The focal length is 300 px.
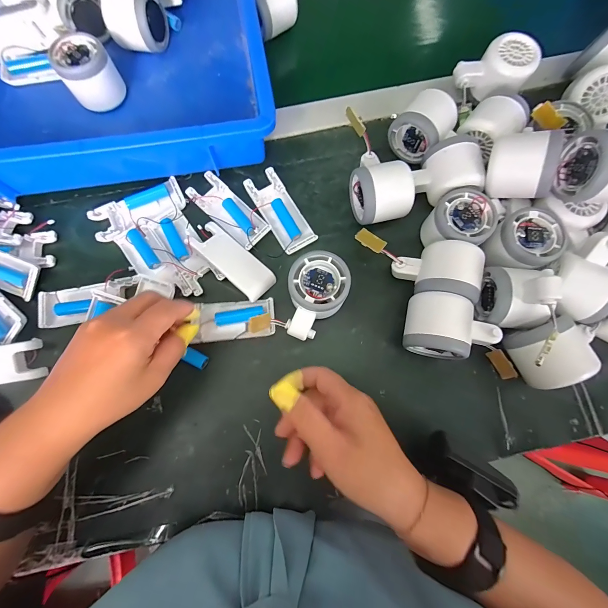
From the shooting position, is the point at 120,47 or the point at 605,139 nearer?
the point at 605,139

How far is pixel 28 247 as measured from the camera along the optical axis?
33.6 cm

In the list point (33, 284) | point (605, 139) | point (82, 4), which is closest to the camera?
point (605, 139)

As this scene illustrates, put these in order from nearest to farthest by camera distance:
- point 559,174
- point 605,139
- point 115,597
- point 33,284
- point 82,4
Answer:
1. point 115,597
2. point 605,139
3. point 559,174
4. point 33,284
5. point 82,4

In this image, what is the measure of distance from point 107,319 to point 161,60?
14.37 inches

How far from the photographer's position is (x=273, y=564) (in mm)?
220

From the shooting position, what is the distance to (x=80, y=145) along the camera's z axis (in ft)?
0.916

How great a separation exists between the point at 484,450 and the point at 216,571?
0.255 m

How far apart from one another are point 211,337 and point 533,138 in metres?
0.360

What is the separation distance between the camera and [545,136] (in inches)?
10.61

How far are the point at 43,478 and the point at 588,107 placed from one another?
61.0 centimetres

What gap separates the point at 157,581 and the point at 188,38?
58.4 cm

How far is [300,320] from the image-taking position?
0.292m

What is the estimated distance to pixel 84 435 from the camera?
216mm

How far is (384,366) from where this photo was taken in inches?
12.34

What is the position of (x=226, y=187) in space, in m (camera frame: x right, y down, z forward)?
(-0.092, -0.137, 0.352)

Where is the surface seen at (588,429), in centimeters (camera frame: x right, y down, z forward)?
(27.9, 12.4, 29.3)

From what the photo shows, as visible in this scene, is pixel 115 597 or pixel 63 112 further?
pixel 63 112

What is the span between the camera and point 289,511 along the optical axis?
266mm

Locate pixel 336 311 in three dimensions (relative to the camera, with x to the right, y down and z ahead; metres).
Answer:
(0.035, 0.008, 0.322)

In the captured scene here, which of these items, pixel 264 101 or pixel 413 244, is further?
pixel 413 244

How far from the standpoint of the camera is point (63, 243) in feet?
1.139

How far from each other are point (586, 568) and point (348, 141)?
1.312 metres
